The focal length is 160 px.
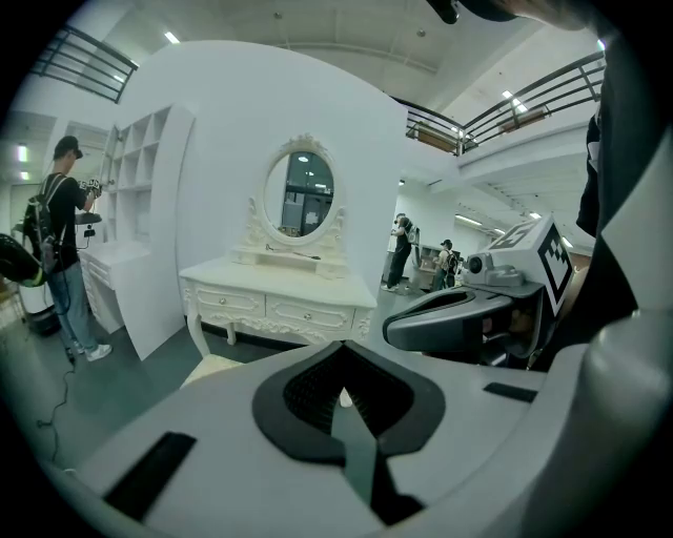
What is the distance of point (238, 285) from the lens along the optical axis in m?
0.626

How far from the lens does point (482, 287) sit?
0.151 m

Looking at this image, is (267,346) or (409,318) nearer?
(409,318)

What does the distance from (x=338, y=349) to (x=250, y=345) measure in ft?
4.817

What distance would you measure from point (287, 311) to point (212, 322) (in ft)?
1.354

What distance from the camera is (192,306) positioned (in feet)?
2.037

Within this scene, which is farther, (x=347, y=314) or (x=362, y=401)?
(x=347, y=314)

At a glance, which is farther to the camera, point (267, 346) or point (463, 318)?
point (267, 346)

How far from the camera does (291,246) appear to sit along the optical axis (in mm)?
938

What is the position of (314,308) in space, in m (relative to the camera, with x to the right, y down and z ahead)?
(-0.099, 0.172, 0.647)

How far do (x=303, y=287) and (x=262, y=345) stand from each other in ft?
3.036

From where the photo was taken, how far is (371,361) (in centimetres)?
8.0

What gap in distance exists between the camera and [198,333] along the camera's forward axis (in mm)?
691

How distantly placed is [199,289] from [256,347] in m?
0.831

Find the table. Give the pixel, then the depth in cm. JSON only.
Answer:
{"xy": [281, 297], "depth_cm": 64.9}

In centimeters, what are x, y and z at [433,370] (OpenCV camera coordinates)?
(4.6, 5.0, 6.3)

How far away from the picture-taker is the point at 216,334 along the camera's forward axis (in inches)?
46.22

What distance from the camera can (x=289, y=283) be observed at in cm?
72.6
